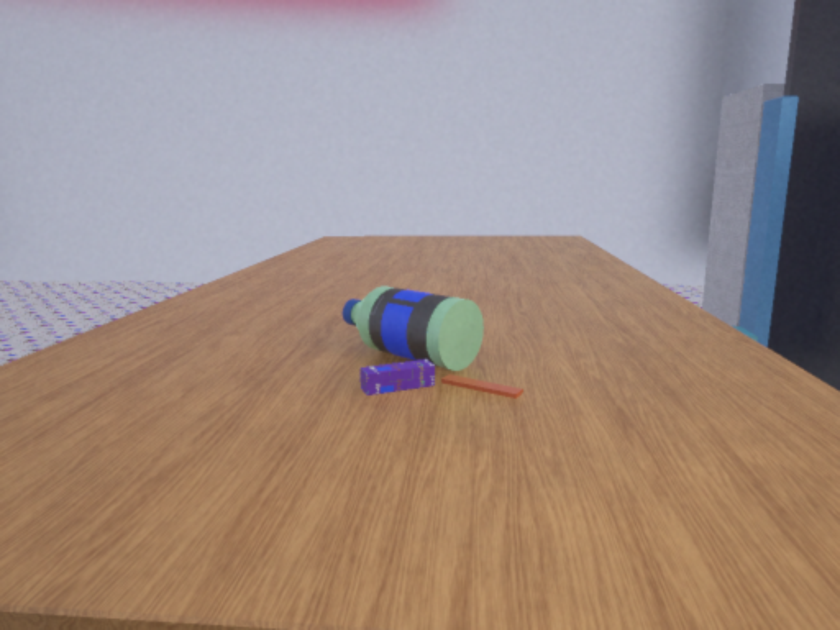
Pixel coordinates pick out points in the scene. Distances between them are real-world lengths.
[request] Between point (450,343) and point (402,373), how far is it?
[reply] About 64 millimetres
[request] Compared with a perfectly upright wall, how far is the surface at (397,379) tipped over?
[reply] About 1°
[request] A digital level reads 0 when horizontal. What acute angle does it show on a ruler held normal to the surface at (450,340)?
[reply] About 0°
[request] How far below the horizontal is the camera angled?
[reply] About 13°
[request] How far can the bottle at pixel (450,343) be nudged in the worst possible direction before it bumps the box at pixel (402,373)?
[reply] About 12 millimetres
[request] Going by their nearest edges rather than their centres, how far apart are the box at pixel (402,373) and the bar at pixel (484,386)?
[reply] About 9 millimetres
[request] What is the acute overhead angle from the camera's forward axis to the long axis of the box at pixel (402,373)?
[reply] About 69°
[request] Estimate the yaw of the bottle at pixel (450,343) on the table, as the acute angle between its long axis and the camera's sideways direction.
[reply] About 42°
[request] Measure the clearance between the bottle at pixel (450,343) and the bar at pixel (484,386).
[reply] About 10 millimetres
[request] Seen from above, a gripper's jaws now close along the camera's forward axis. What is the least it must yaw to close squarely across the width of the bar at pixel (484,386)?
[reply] About 34°
